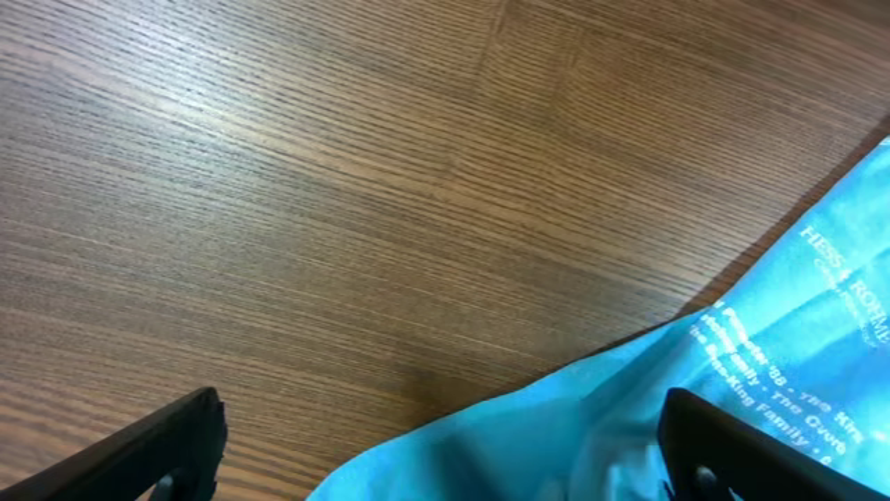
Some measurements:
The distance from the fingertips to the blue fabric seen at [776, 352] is 0.204 m.
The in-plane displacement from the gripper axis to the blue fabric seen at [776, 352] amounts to 0.162 m to the right and 0.068 m down.
